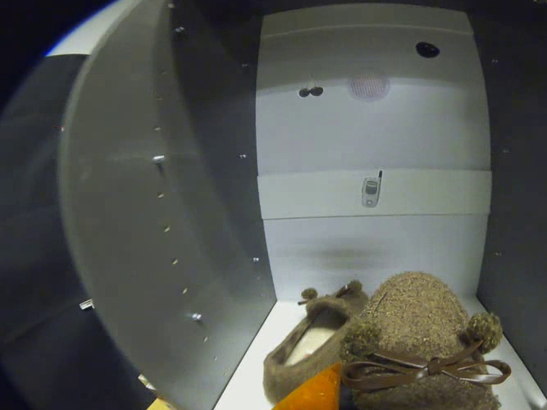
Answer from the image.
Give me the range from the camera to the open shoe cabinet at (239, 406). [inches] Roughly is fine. Approximately 8 in.
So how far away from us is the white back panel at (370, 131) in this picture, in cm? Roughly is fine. Approximately 35 cm.
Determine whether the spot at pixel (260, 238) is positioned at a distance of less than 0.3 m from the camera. No.
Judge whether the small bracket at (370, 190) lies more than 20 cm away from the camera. Yes.
